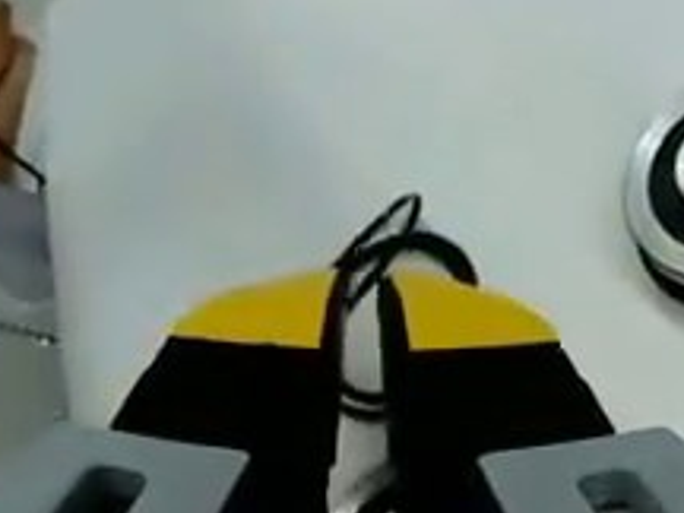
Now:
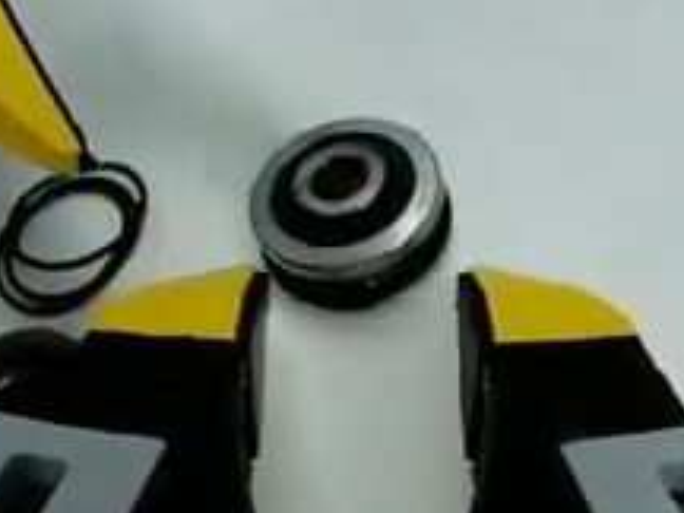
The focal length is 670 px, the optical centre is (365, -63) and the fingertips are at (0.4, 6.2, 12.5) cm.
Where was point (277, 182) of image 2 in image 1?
[652, 175]
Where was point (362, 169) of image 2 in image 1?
out of view
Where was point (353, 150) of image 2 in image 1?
out of view
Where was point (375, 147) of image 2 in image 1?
out of view
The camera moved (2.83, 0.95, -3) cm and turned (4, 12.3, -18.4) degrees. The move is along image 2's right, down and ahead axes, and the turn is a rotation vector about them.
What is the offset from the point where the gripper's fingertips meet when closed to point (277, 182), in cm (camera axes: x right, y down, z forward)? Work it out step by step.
Match in image 1: (652, 175)
Lens distortion: too large to triangulate
Depth by eye ≈ 14.0 cm
Right of the camera ≈ -2.0 cm
Down from the camera ≈ 5.4 cm
From the fingertips = (right, down, depth) - fingertips = (-2.0, 5.4, 14.0) - (0.4, 6.2, 12.5) = (-2.4, -0.8, 1.5) cm
Would the fingertips close on that exact spot? maybe
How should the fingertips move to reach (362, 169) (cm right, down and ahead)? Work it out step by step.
Match in image 1: out of view, so can't triangulate
Depth by eye ≈ 13.7 cm
Right of the camera ≈ -0.1 cm
Down from the camera ≈ 4.9 cm
From the fingertips = (right, down, depth) - fingertips = (-0.1, 4.9, 13.7) - (0.4, 6.2, 12.5) = (-0.5, -1.3, 1.2) cm
Would the fingertips close on that exact spot? maybe
